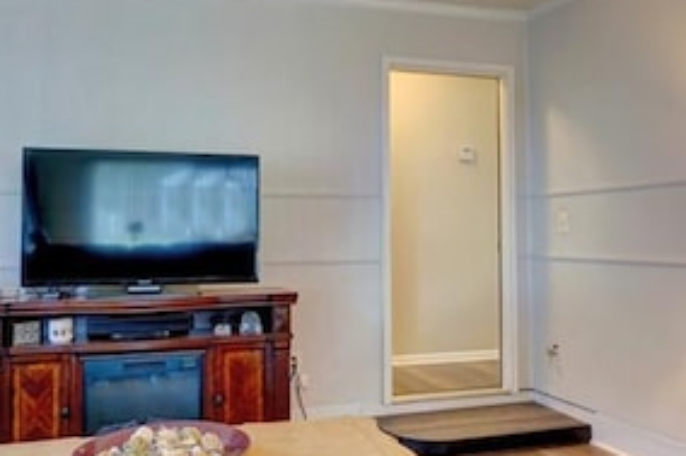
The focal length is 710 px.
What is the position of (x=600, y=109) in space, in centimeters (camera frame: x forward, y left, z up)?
(389, -141, 65)

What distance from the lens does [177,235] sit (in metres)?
3.56

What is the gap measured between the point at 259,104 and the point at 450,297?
8.35 feet

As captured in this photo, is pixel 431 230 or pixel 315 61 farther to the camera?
pixel 431 230

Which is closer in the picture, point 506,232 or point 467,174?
point 506,232

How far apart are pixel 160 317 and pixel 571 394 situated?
7.76 ft

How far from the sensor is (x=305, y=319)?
13.4 ft

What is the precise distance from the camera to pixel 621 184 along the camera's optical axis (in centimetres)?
373

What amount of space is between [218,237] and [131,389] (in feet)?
2.74

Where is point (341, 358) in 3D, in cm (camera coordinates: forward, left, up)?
(416, 1, -75)

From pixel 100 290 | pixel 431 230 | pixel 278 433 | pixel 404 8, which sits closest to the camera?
pixel 278 433

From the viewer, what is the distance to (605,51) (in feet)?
12.6

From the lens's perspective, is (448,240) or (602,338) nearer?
(602,338)

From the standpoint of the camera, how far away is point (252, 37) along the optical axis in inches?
158

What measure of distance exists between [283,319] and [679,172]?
202cm

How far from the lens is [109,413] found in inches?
132

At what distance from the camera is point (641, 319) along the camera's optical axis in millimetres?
3616

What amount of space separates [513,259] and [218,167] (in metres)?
1.99

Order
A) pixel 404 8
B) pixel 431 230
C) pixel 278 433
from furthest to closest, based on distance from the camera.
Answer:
pixel 431 230 > pixel 404 8 > pixel 278 433

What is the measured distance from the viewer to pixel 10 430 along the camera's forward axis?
317 cm

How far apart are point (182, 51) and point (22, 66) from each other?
2.67 feet

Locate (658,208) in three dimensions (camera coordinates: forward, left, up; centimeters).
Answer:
(349, -154, 10)

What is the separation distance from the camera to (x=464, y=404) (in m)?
4.36
